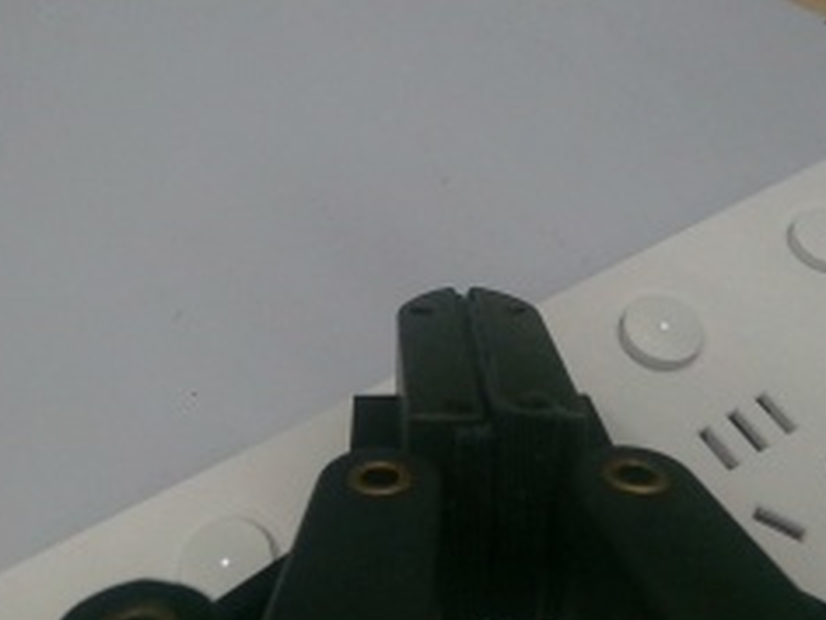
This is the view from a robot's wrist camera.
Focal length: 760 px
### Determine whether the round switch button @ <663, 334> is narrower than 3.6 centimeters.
Yes.

